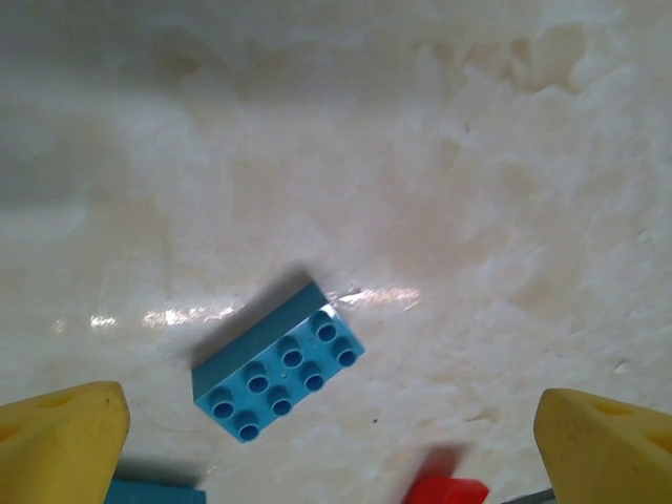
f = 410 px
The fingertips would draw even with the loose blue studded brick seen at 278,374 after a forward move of 55mm.
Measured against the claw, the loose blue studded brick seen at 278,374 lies left.
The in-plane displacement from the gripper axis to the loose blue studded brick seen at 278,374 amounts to 21mm to the left and 41mm down.
